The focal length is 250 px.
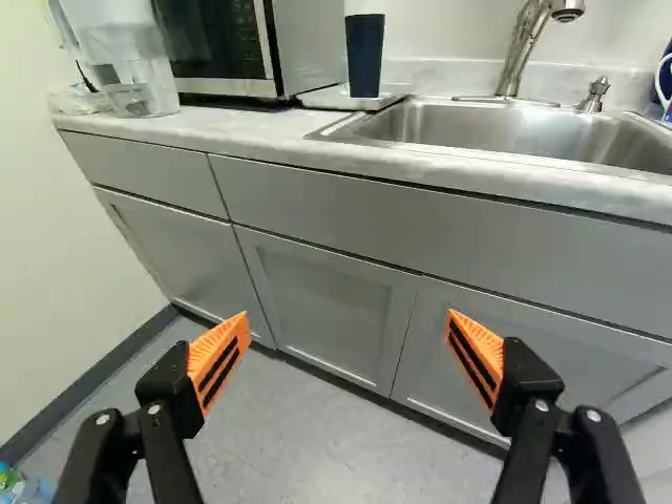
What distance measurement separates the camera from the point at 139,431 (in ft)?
0.33

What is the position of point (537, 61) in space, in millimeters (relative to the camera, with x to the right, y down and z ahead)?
(521, -546, 663)

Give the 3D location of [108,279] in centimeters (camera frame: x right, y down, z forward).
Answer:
(-90.3, 6.8, 94.6)

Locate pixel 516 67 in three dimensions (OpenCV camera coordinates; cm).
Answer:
(43.0, -49.0, 61.9)

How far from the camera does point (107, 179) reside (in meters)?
0.73

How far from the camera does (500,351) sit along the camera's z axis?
0.14 meters

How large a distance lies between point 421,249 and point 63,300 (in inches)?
46.35

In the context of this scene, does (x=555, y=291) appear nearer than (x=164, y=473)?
No

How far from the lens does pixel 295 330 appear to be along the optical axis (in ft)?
2.65

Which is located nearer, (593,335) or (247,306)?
(593,335)

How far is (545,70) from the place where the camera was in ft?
2.14

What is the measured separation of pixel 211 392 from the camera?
0.439ft

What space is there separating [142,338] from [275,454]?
78.5cm

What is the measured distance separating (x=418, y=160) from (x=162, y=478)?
0.39 meters

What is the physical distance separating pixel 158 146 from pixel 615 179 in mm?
800

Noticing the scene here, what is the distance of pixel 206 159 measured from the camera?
511 mm

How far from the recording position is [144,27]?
0.56 m

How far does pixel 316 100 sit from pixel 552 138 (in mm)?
601

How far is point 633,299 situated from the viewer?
33.4 cm

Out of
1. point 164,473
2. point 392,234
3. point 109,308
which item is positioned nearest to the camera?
point 164,473

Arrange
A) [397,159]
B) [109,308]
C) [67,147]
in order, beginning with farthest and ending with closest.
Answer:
1. [109,308]
2. [67,147]
3. [397,159]

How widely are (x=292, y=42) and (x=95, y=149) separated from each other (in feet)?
1.99

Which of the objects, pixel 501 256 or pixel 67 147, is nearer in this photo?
pixel 501 256
